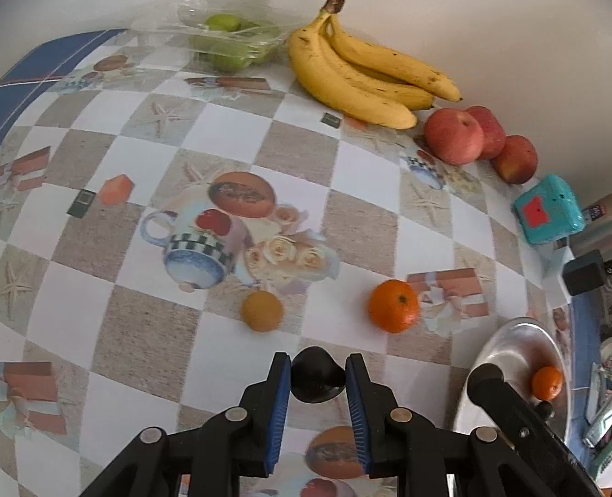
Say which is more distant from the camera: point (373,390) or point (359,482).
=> Point (359,482)
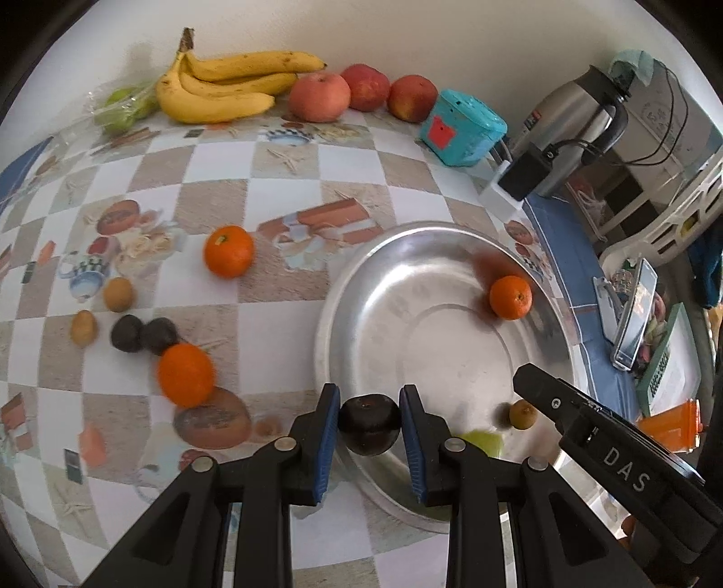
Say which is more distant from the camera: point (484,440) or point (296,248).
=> Point (296,248)
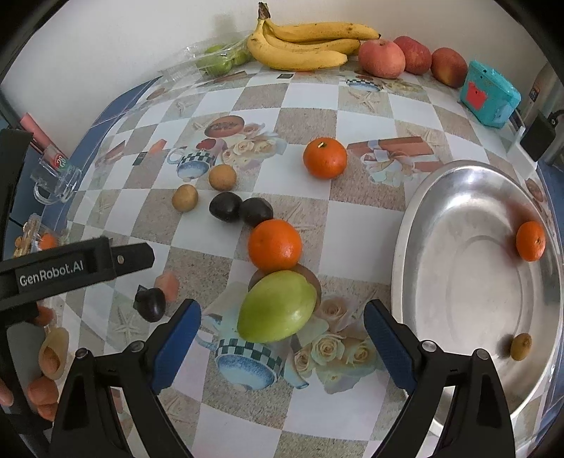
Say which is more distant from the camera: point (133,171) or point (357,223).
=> Point (133,171)
